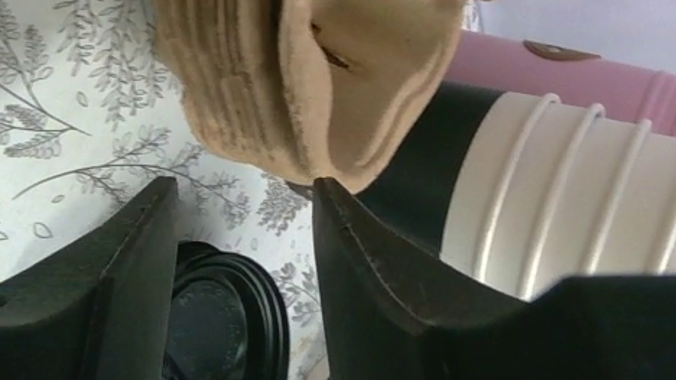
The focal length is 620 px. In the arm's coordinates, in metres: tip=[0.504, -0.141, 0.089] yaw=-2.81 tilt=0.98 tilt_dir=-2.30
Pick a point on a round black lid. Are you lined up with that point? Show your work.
Round black lid: pixel (228, 335)
Where the gripper would land if lowered vertically: (54, 98)
Offset right in the picture ≈ 0.039 m
Offset up in the picture ≈ -0.111 m
Picture right, in the arm's axes = (cos(yaw), sin(yaw)) = (cos(-2.81), sin(-2.81)) = (-0.946, -0.326)
Picture up, in the arm's axes = (-sin(yaw), cos(yaw)) = (0.326, -0.946)
Move = offset right × picture right + offset up × picture up = 0.039 × (-0.946, -0.326) + (-0.111) × (0.326, -0.946) = (-0.073, 0.092) m
New position = tip + move = (0.504, -0.141) + (-0.073, 0.092) = (0.431, -0.049) m
Length of the move = √((-0.073)² + 0.092²) = 0.117 m
Lined up (within 0.02 m)? 0.117 ≥ 0.02, so no
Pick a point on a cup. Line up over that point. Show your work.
Cup: pixel (497, 64)
Where the gripper would land if lowered vertically: (54, 98)
Offset right in the picture ≈ 0.226 m
Offset up in the picture ≈ -0.046 m (measured in the arm's xy plane; from this camera angle, the point appears above the landing spot)
Picture right, in the arm's axes = (cos(yaw), sin(yaw)) = (cos(-2.81), sin(-2.81)) = (-0.946, -0.326)
Picture up, in the arm's axes = (-sin(yaw), cos(yaw)) = (0.326, -0.946)
Move = offset right × picture right + offset up × picture up = 0.226 × (-0.946, -0.326) + (-0.046) × (0.326, -0.946) = (-0.229, -0.030) m
New position = tip + move = (0.504, -0.141) + (-0.229, -0.030) = (0.275, -0.171) m
Length of the move = √((-0.229)² + (-0.030)²) = 0.231 m
Already lined up (within 0.02 m)? 0.231 ≥ 0.02, so no
